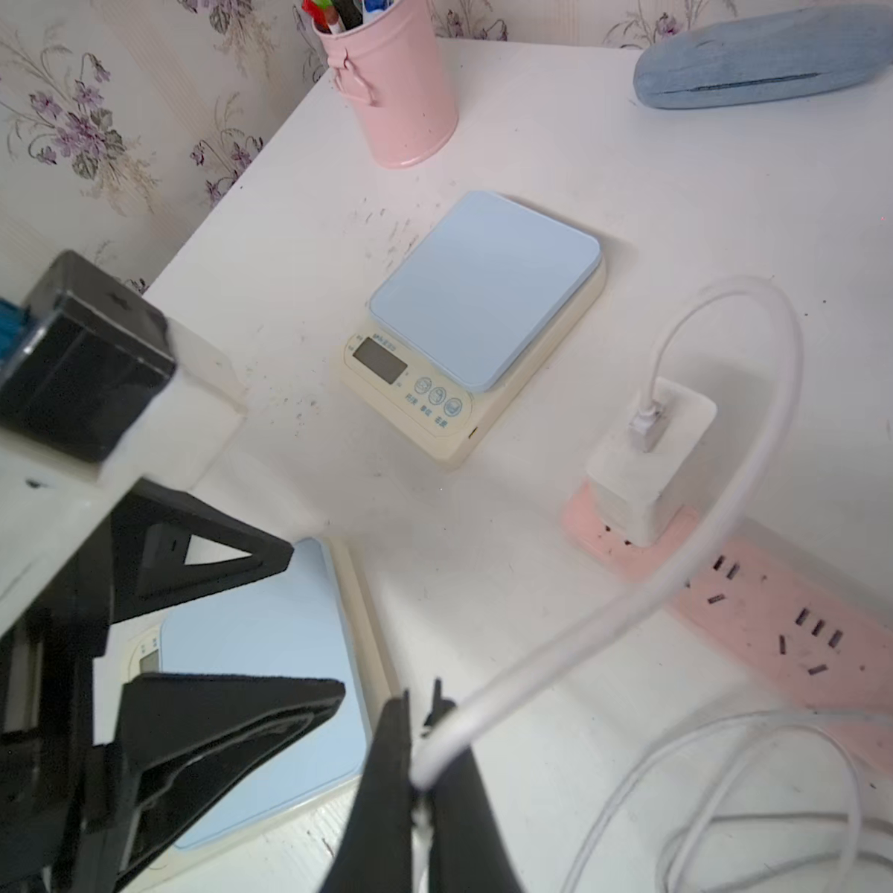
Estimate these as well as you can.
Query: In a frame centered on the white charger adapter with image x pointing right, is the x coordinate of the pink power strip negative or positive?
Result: positive
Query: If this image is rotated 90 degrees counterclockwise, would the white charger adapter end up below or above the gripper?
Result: above
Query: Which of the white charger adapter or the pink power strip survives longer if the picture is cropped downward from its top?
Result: the pink power strip
